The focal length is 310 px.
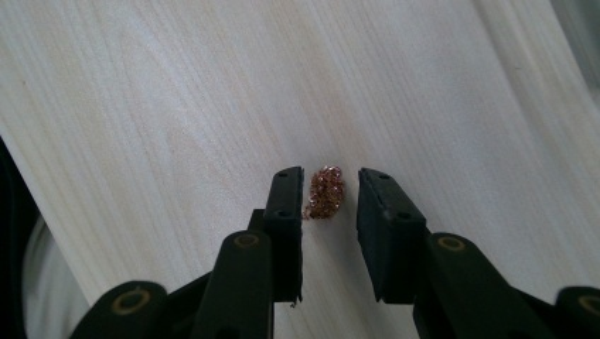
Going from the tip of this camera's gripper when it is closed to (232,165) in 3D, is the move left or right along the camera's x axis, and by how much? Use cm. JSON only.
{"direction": "left", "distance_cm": 3.6}

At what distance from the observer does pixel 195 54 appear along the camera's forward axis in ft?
0.402

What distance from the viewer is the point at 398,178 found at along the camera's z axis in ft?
0.395

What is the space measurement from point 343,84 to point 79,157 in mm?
113

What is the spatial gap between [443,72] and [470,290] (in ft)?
0.290

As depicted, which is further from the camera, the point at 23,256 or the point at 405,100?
the point at 23,256

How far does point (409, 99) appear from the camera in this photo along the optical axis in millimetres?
118

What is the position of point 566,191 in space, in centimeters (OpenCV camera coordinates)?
(10.1, 0.8, 11.5)

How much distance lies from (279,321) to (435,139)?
0.097 meters

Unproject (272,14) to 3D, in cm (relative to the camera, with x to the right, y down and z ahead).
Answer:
(-1.1, -6.0, 12.0)

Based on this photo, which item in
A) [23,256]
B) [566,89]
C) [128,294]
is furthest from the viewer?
[23,256]

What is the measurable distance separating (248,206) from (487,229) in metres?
0.094

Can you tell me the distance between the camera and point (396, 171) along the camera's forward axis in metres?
0.120

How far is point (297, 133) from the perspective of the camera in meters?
0.122

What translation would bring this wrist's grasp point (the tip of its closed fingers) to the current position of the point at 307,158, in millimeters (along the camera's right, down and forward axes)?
(-6, -11, 10)

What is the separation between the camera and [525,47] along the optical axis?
0.371 feet

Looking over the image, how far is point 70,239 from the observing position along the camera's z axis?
0.132m

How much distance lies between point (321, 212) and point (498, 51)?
0.295ft

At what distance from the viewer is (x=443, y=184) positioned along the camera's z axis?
0.119m

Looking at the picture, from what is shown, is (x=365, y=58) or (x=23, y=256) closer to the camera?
(x=365, y=58)

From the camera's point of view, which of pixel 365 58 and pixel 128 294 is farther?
pixel 365 58

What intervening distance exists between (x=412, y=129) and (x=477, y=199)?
0.122 ft

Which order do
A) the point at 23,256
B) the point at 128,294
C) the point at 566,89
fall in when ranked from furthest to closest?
the point at 23,256 > the point at 566,89 > the point at 128,294

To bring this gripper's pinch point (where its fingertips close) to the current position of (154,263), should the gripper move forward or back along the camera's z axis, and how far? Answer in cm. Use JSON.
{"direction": "forward", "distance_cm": 1.8}

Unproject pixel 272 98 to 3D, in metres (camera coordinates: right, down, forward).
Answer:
(-0.011, -0.028, 0.122)

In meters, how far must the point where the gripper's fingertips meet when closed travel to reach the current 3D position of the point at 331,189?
0.010

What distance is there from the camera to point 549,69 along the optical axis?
11.3 centimetres
